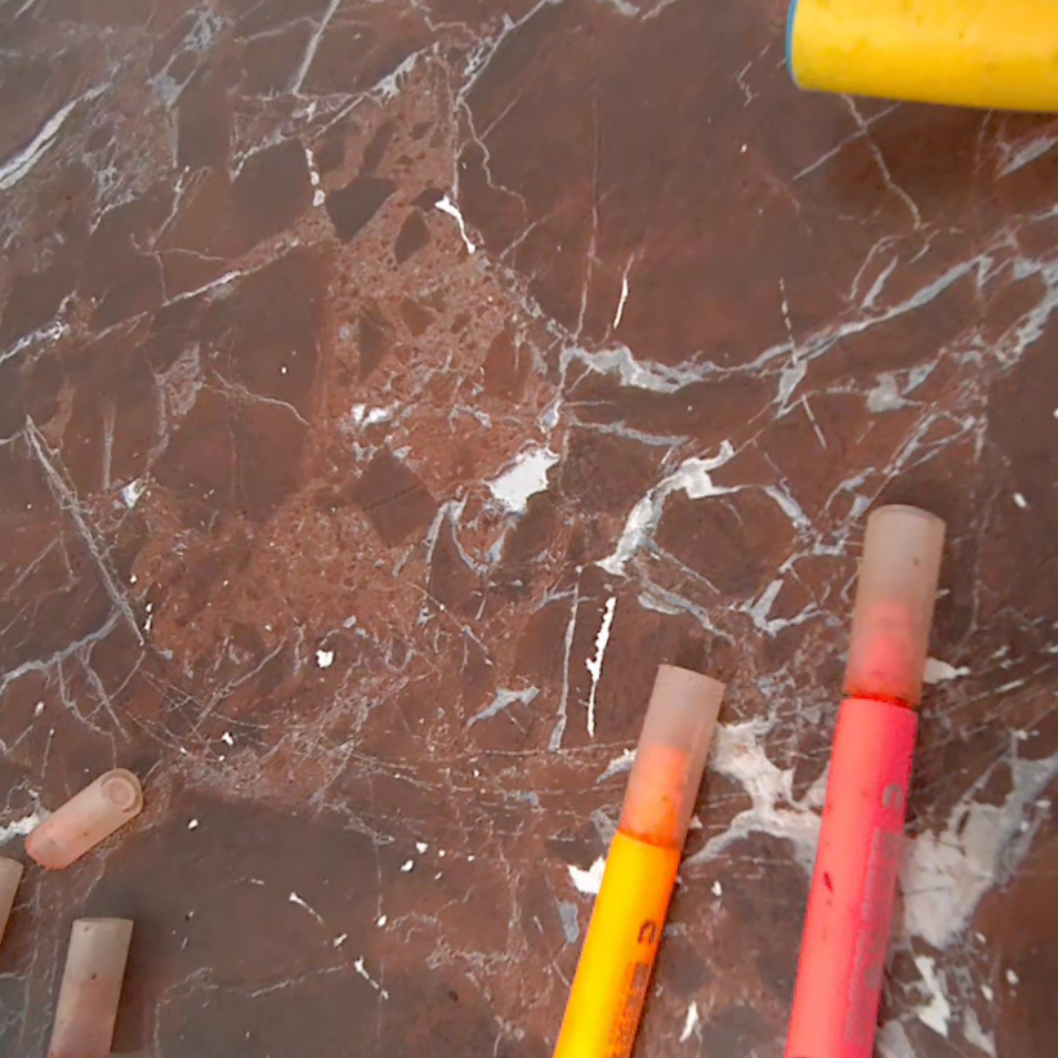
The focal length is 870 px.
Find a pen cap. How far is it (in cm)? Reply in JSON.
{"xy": [906, 536], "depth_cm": 17.4}
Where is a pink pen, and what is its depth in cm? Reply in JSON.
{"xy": [846, 943], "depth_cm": 16.1}
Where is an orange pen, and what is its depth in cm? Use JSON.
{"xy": [623, 938], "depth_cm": 18.2}
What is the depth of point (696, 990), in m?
0.186
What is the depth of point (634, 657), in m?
0.210
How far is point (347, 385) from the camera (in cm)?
27.9
